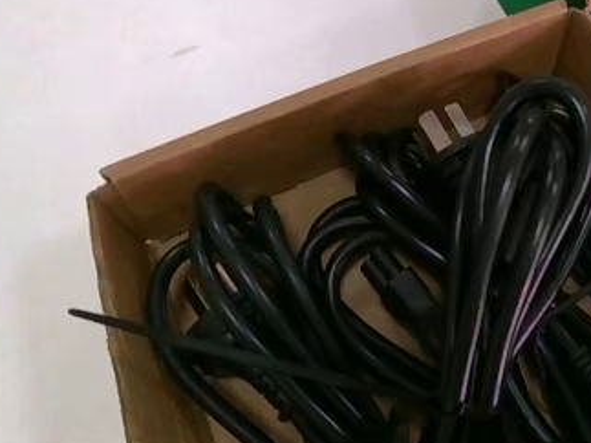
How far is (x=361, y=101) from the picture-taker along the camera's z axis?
257mm

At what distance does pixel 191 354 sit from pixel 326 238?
6.2 centimetres

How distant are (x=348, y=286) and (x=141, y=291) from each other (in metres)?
0.073

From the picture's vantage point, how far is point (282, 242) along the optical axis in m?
0.258

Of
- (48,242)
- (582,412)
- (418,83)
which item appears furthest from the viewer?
(48,242)

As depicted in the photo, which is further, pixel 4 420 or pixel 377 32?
pixel 377 32

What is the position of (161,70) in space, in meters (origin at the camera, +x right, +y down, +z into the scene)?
(-0.058, -0.067, 0.327)

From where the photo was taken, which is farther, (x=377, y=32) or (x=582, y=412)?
(x=377, y=32)

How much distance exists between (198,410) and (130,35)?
0.172 meters

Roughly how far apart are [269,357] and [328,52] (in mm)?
146

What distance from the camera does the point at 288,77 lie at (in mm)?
317

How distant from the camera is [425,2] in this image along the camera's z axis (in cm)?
32.3

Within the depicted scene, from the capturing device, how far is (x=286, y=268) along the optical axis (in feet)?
0.827

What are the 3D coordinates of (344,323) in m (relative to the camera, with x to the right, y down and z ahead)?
(0.017, 0.034, 0.249)

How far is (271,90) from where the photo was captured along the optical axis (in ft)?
1.037

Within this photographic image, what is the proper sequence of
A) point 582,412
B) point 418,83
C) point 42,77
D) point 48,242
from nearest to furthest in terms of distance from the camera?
point 582,412, point 418,83, point 48,242, point 42,77

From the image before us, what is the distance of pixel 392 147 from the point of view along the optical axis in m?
0.271

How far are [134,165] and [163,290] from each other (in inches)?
1.84

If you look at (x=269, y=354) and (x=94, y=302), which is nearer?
(x=269, y=354)

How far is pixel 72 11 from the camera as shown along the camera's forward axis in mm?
345

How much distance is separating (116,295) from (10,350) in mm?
75

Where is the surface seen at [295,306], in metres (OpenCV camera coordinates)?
(0.001, 0.029, 0.251)

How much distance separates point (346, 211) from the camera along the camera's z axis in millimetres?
273
